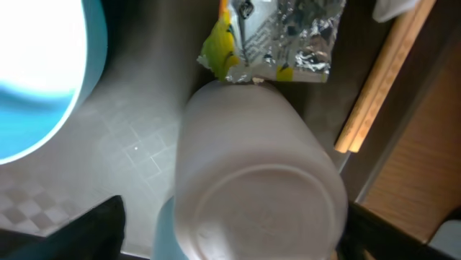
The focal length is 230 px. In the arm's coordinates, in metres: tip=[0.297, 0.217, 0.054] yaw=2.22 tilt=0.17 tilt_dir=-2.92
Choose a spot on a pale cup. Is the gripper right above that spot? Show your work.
Pale cup: at (260, 188)
Spot straight below the gripper: (227, 215)
Error right in the picture ≈ 0.007 m
Error up in the picture ≈ 0.025 m
Picture right, in the arm's axes = (cos(yaw), sin(yaw)) = (cos(2.22), sin(2.22)) = (-0.605, 0.797)
Picture up, in the arm's axes = (-sin(yaw), cos(yaw)) = (-0.797, -0.605)
Move = error right * picture right + error up * picture up = 0.007 * (-0.605, 0.797) + 0.025 * (-0.797, -0.605) = (-0.024, -0.010) m
Target = tip + move = (0.297, 0.217) + (-0.024, -0.010) = (0.273, 0.207) m
Distance to move = sqrt((-0.024)^2 + (-0.010)^2) = 0.026 m
Lined up (within 0.02 m)? 0.026 >= 0.02, so no
